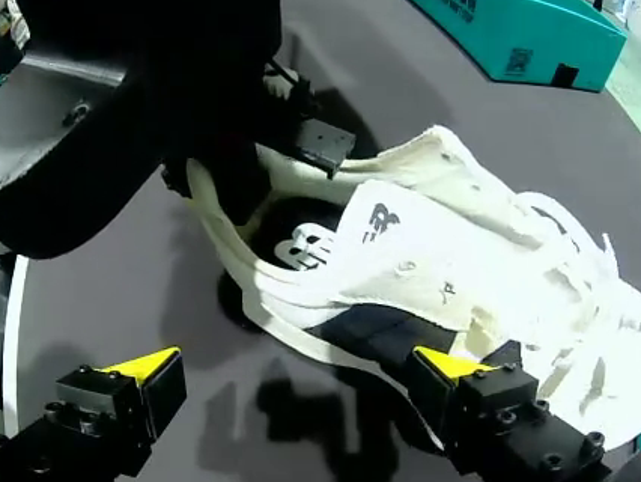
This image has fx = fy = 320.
| camera depth of the point at [337, 417] | 194 mm |
| camera depth of the point at [42, 264] | 254 mm |
| camera depth of the point at [103, 235] | 267 mm |
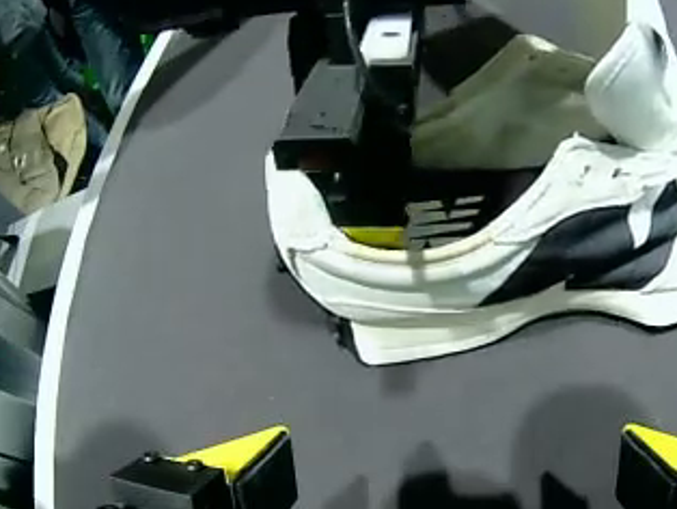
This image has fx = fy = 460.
| camera depth of the point at [257, 223] | 315 mm |
| camera depth of the point at [456, 26] | 366 mm |
| camera depth of the point at [453, 259] | 165 mm |
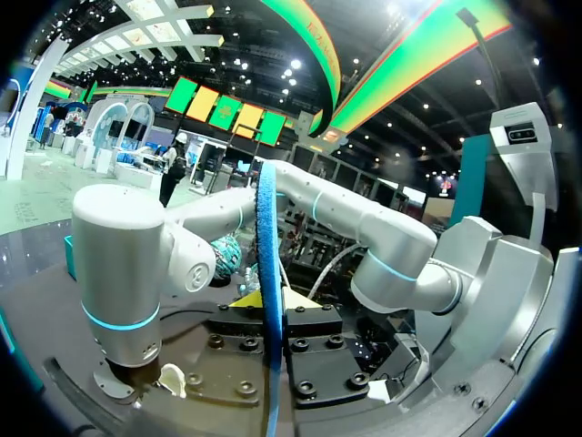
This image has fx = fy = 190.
| camera depth of the point at [376, 80] | 3196 mm |
| camera depth of the point at [359, 316] | 2347 mm |
| camera depth of the point at [199, 102] | 5718 mm |
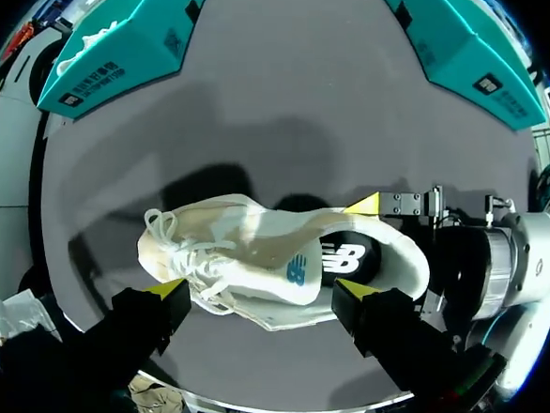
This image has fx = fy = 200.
| camera depth of the dark insole at [344, 260] | 177 mm |
| camera depth of the point at [316, 112] | 218 mm |
| camera depth of the point at [144, 255] | 180 mm |
